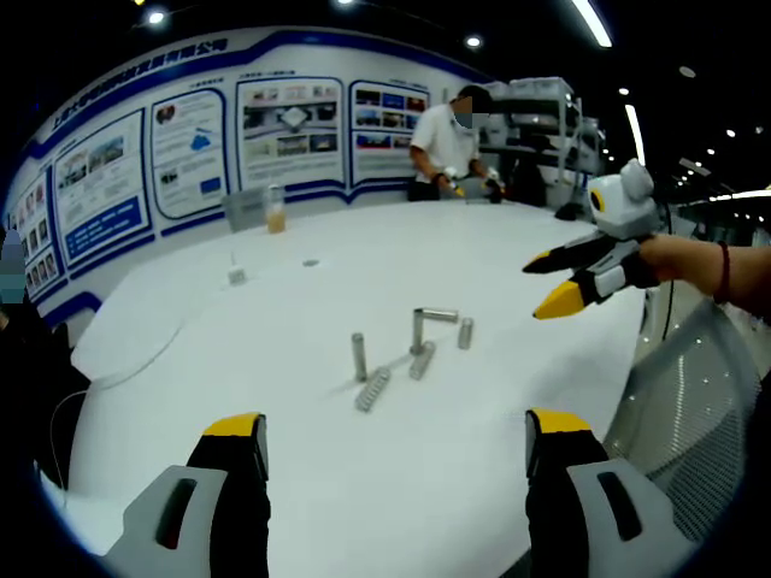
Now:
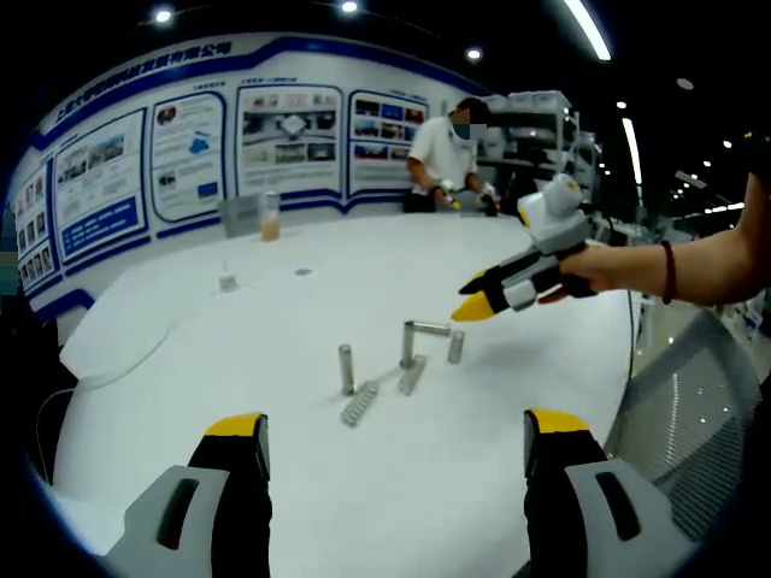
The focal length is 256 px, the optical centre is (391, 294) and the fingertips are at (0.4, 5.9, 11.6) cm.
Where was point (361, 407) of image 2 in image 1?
[374, 393]
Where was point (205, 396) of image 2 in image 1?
[216, 391]
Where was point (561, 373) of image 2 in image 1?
[568, 359]
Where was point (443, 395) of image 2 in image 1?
[452, 381]
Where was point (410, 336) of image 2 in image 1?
[419, 323]
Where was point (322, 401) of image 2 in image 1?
[334, 389]
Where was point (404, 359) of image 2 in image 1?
[414, 345]
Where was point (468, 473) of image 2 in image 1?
[476, 458]
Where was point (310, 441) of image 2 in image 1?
[323, 428]
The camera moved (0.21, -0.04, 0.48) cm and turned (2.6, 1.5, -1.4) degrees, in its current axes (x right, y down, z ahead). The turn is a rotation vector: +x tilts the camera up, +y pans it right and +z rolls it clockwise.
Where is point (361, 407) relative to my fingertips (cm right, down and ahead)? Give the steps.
In image 1: (374, 393)
Lens distortion: small
Corrected for the turn = (374, 393) rotated by (-2.6, -1.5, 1.4) degrees = (364, 406)
Shift in x = 364 - 361 = 3 px, too small to triangulate
Depth by eye ~ 23.3 cm
Right of the camera ~ -2.9 cm
Down from the camera ~ 11.1 cm
From the fingertips = (right, down, depth) - fingertips = (-2.9, 11.1, 23.3) - (0.4, 5.9, 11.6) = (-3.3, 5.2, 11.7) cm
Would closing now pinch that exact spot? no
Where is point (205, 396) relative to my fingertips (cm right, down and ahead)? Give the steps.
In image 1: (216, 391)
Lens distortion: too large to triangulate
Depth by eye ~ 21.7 cm
Right of the camera ~ -21.2 cm
Down from the camera ~ 11.6 cm
From the fingertips = (right, down, depth) - fingertips = (-21.2, 11.6, 21.7) - (0.4, 5.9, 11.6) = (-21.6, 5.7, 10.1) cm
Would closing now pinch that exact spot? no
